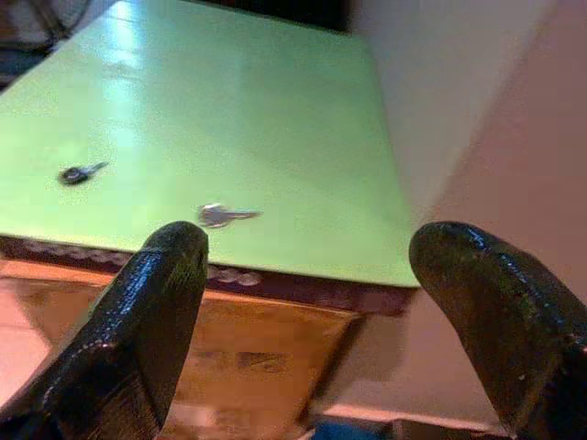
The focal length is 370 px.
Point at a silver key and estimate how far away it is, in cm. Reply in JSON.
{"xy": [222, 215], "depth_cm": 32.6}
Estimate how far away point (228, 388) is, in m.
0.430
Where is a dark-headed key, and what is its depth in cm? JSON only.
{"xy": [81, 173], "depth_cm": 33.3}
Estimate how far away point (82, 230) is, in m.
0.298
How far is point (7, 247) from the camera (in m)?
0.294
